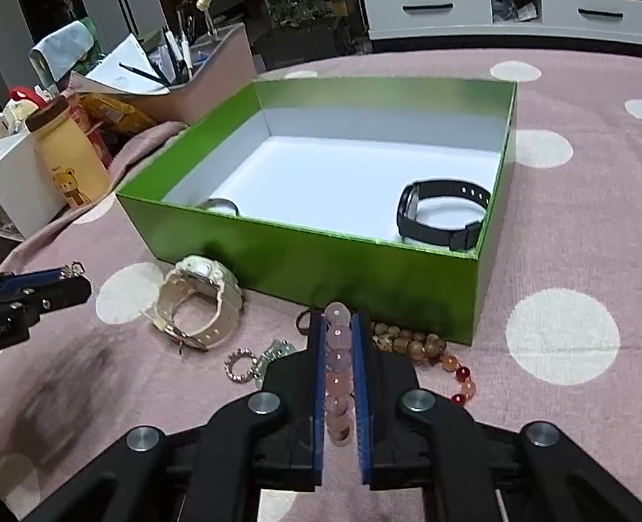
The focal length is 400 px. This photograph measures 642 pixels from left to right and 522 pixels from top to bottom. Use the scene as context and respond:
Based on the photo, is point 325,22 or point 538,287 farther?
point 325,22

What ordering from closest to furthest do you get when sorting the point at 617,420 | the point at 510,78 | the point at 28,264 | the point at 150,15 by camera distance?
1. the point at 617,420
2. the point at 28,264
3. the point at 510,78
4. the point at 150,15

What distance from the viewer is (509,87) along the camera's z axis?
28.0 cm

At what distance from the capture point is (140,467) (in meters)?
0.058

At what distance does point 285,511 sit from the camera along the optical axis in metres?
0.175

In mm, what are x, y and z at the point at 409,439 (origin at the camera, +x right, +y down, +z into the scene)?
(16, 34, 70)

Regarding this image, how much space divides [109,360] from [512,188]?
0.345 metres

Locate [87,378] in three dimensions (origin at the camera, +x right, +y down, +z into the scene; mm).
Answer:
(-177, 93, 261)

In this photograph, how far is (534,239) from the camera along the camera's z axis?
255mm

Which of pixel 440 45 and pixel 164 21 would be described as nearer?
pixel 440 45

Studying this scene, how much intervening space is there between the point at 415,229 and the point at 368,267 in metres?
0.076

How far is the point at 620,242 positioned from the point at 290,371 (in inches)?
10.36

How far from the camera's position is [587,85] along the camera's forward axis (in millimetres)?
389

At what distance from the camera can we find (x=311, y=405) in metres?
0.080

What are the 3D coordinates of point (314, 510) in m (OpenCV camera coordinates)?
(-0.005, 0.125, 0.173)

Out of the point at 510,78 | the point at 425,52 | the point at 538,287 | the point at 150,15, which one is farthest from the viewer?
the point at 150,15

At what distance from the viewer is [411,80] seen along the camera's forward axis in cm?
31.8

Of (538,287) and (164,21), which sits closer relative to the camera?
(538,287)

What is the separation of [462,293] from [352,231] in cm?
13.2

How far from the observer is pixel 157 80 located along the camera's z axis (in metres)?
0.494

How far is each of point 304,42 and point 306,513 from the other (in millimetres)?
1869

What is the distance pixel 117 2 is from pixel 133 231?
286.1cm

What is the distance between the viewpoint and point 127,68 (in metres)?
0.455
